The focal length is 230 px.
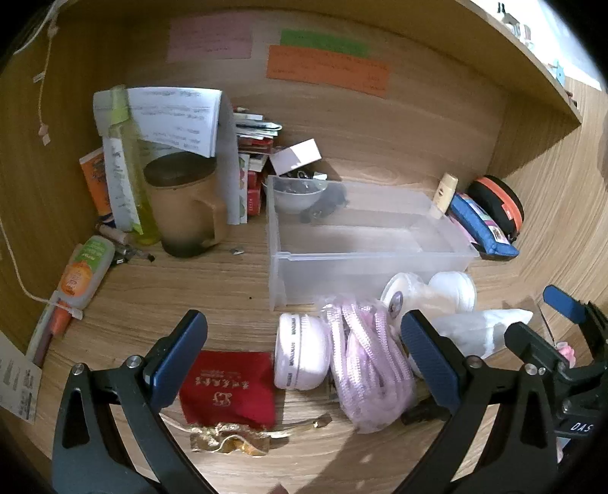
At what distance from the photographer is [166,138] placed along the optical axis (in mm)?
202

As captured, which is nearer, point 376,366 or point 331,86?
point 376,366

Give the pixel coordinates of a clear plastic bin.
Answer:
(365, 262)

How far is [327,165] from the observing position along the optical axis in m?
0.412

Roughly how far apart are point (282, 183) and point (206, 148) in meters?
0.131

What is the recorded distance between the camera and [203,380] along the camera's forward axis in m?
0.151

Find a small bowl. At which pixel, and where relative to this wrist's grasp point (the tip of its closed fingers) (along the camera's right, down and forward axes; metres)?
[298, 192], offset (-0.006, -0.111, 0.198)

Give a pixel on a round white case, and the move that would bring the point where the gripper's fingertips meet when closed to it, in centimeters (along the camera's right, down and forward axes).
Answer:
(300,352), offset (-0.1, 3.6, 1.3)

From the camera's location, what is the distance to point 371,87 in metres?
0.322

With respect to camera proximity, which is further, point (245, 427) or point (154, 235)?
point (154, 235)

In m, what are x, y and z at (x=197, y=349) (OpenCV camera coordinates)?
(-0.048, 0.047, 0.090)

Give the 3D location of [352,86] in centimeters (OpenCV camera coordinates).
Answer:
(8.3, -26.9, 32.0)

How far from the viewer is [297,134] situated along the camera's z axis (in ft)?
1.221

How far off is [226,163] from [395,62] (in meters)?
0.334

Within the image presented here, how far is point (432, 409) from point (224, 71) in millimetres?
505

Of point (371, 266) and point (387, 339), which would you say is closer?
point (387, 339)

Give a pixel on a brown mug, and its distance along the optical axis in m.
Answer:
(182,201), 0.219 m

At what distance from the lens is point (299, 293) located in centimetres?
22.7

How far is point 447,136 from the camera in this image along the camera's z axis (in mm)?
376

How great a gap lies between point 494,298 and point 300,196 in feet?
1.169

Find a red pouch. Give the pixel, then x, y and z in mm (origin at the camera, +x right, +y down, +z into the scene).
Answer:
(230, 388), at (-57, 111, 151)

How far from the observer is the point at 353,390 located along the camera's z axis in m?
0.139
